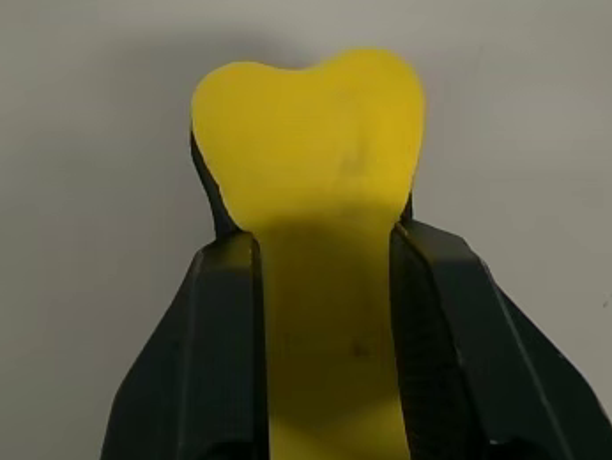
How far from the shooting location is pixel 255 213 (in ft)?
0.310

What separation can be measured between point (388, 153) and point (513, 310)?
0.033 meters

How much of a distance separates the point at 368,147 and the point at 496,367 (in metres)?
0.040

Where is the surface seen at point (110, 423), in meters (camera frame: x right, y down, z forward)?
(-0.018, 0.018, 0.065)

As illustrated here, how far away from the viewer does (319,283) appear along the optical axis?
0.312ft

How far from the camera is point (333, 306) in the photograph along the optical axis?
0.095m

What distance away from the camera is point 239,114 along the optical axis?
9.6 centimetres

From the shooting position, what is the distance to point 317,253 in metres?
0.095

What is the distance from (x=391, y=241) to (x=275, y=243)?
0.051 feet

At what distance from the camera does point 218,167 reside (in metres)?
0.094

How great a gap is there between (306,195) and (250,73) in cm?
1.9

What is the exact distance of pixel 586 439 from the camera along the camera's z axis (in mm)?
66

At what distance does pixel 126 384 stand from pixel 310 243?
36mm

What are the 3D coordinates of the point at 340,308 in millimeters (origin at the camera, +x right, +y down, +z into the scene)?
(4, 10, 95)

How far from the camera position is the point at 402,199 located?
0.325 ft

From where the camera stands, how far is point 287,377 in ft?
0.305

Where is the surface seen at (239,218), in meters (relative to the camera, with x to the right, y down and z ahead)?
(-0.009, -0.002, 0.094)
